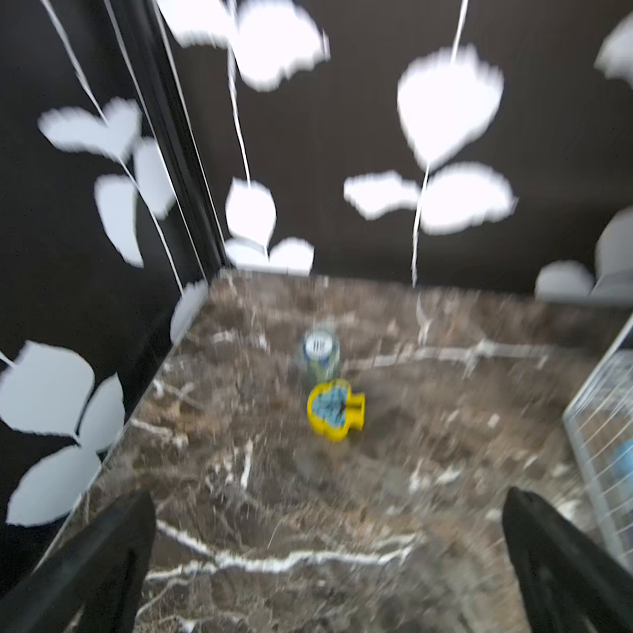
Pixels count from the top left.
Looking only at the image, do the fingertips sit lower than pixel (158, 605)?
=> no
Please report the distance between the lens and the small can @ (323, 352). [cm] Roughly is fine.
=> 34
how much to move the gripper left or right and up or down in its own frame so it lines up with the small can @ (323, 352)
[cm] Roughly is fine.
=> 1 left, 10 down
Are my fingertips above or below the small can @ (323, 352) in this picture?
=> below
